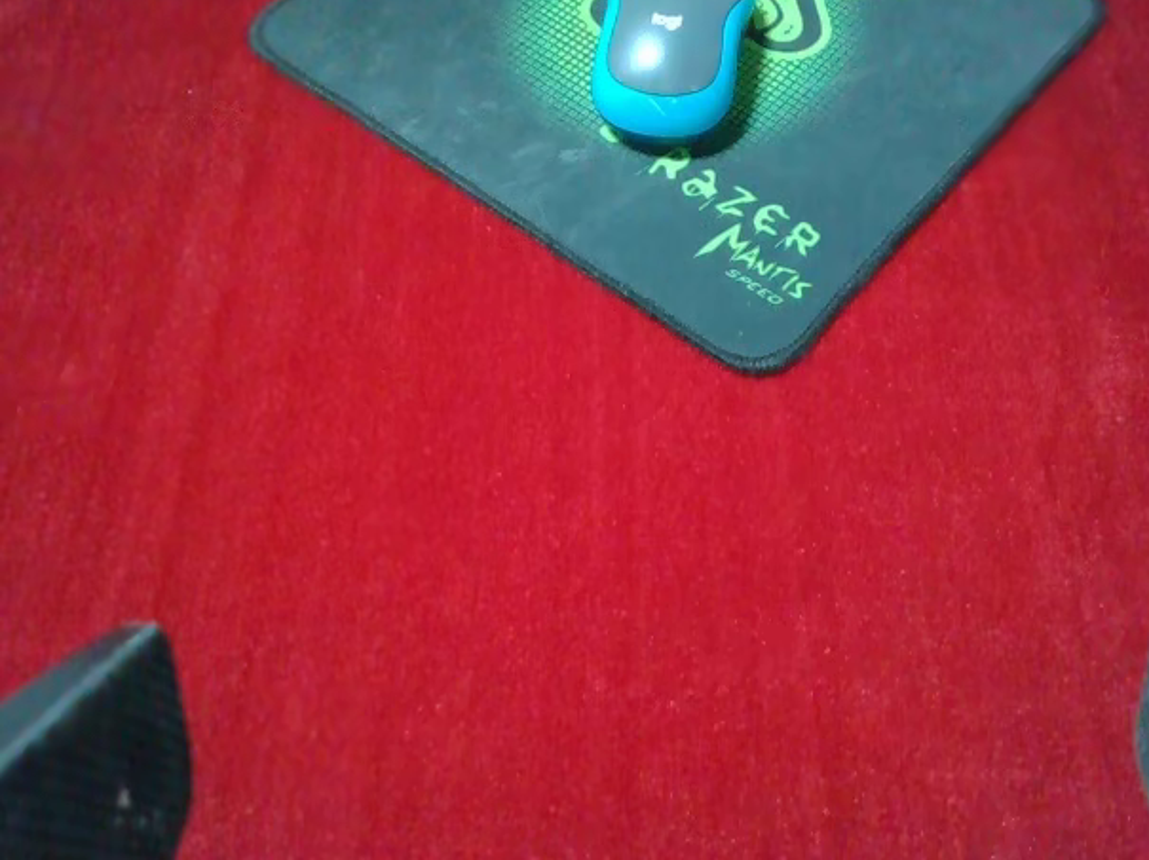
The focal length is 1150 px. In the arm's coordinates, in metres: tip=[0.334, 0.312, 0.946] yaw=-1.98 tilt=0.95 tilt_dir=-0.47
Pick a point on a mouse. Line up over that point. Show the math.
Mouse: at (669, 54)
Spot straight below the gripper: below the image
Offset right in the image ≈ 0.031 m
Offset up in the image ≈ 0.293 m
Image right, in the arm's axes = (cos(yaw), sin(yaw)) = (cos(-1.98), sin(-1.98)) = (-0.398, -0.917)
Image up, in the arm's axes = (-sin(yaw), cos(yaw)) = (0.917, -0.398)
Move = offset right · image right + offset up · image up = 0.031 · (-0.398, -0.917) + 0.293 · (0.917, -0.398) = (0.256, -0.145) m
New position = tip + move = (0.334, 0.312) + (0.256, -0.145) = (0.590, 0.167) m
Length of the move = √(0.256² + (-0.145)²) = 0.294 m
Lined up to begin with (within 0.02 m)? 0.294 ≥ 0.02, so no
